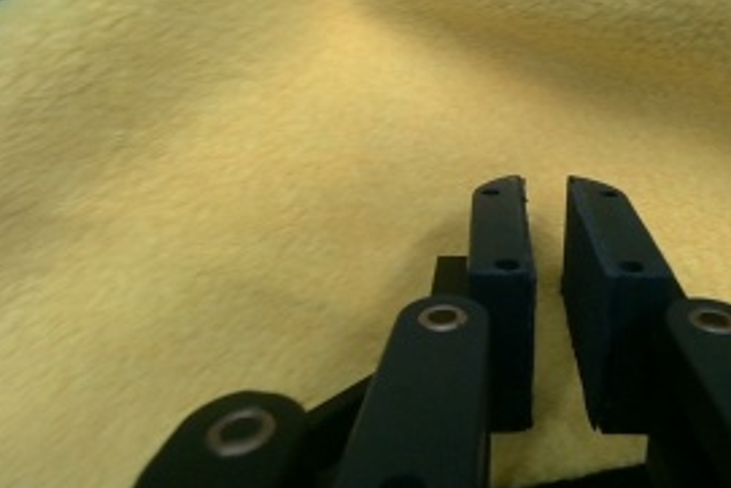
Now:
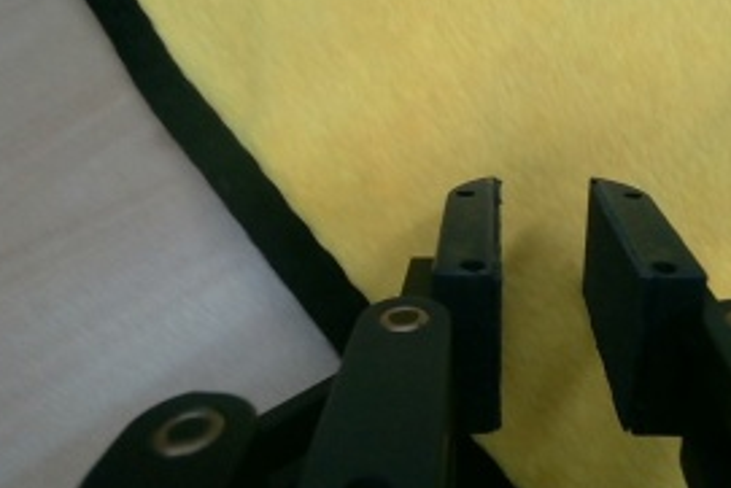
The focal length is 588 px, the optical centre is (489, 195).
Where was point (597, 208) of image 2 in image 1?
on the gripper
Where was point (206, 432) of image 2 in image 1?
on the gripper
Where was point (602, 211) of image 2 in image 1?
on the gripper
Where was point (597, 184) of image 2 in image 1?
on the gripper
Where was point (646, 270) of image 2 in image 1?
on the gripper
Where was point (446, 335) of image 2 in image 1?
on the gripper
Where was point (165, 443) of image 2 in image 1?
on the gripper
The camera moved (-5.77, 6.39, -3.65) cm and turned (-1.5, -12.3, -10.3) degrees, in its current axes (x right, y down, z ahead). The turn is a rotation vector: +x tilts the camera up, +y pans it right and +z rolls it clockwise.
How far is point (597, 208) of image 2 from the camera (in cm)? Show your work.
Same point in image 1: it moves with the camera, so can't triangulate
Estimated depth ≈ 9.5 cm
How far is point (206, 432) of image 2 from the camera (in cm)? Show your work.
Same point in image 1: it moves with the camera, so can't triangulate
Estimated depth ≈ 5.9 cm
